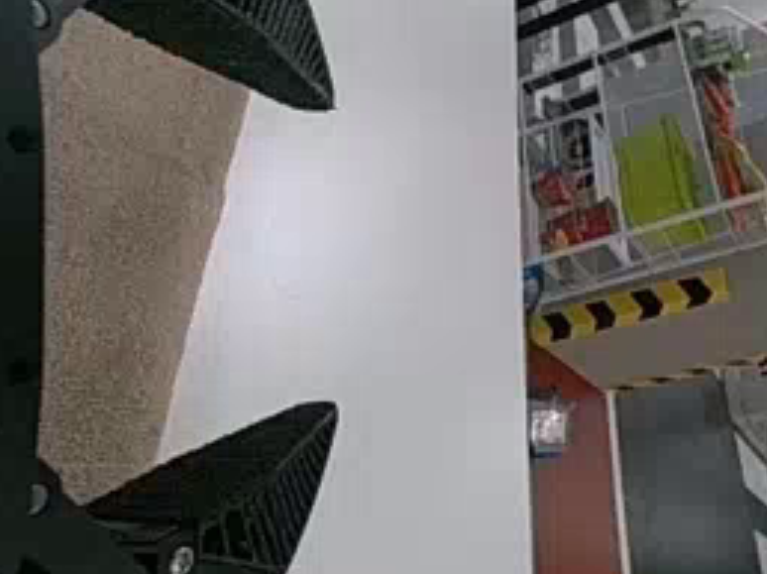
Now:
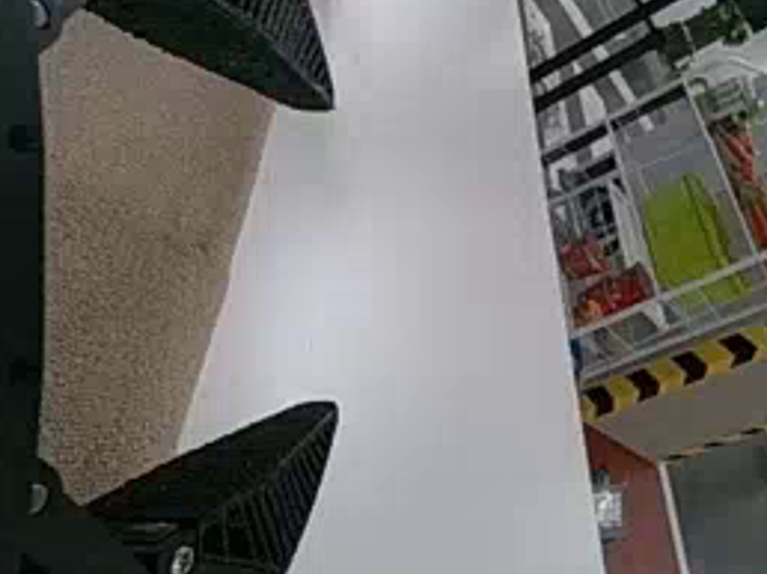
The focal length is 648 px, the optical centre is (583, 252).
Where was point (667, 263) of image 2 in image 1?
[635, 201]
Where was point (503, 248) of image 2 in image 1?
[471, 165]
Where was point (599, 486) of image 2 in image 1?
[545, 403]
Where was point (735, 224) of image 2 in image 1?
[704, 172]
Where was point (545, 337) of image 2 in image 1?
[500, 250]
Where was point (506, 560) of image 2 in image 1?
[443, 427]
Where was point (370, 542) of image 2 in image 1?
[329, 391]
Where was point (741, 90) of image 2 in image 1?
[729, 41]
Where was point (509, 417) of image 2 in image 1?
[459, 313]
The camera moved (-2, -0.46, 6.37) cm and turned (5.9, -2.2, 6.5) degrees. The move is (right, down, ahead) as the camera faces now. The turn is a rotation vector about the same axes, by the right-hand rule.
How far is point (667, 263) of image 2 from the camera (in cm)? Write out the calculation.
In image 1: (635, 201)
Lens distortion: small
Without the rotation = (635, 201) rotated by (-5.9, 2.2, -6.5) degrees = (658, 261)
Parallax in x = 658 - 667 = -9 px, too small to triangulate
Depth by eye ≈ 179.1 cm
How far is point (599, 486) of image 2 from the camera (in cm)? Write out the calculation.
In image 1: (545, 403)
Lens distortion: small
Without the rotation = (545, 403) rotated by (-5.9, 2.2, -6.5) degrees = (591, 477)
Parallax in y = 477 - 486 = -9 px, too small to triangulate
Depth by eye ≈ 216.9 cm
